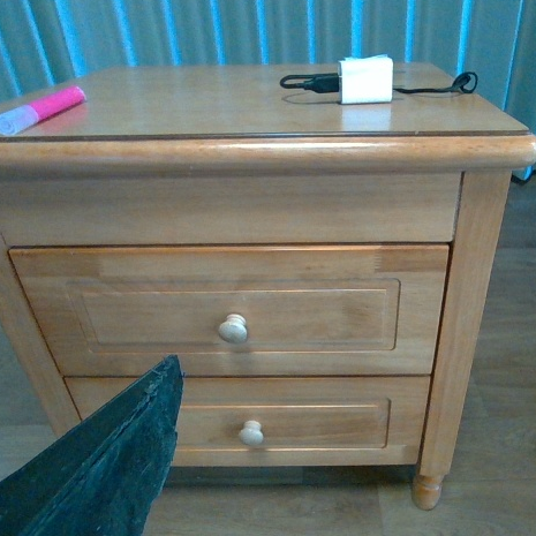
(1) Could you tell me how far apart the honey-coloured wooden dresser at (294, 241) and the pink marker at (13, 121) really are? Reply in plain English.
Solution: Measured in 3D, the distance from the honey-coloured wooden dresser at (294, 241) to the pink marker at (13, 121) is 22.6cm.
(2) Length of the drawer at (325, 310) (longest side)? Reply in plain English.
Solution: Lengthwise, the drawer at (325, 310) comes in at around 36.7cm.
(3) what is distance of the honey-coloured wooden dresser to the camera
Reply in plain English.
Solution: Along the camera's viewing axis, the honey-coloured wooden dresser is 37.7cm out.
